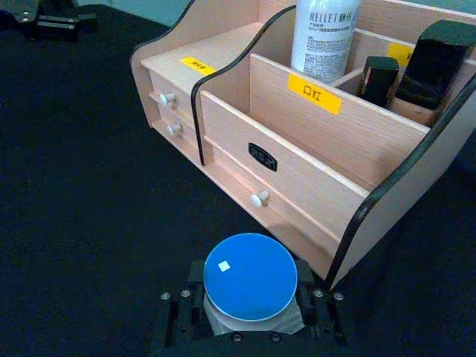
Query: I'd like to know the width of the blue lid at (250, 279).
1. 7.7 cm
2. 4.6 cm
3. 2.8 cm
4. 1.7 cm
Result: 2.
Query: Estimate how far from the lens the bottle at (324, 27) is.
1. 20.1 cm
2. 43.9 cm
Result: 1.
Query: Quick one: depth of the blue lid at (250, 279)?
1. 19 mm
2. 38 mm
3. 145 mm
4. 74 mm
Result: 3.
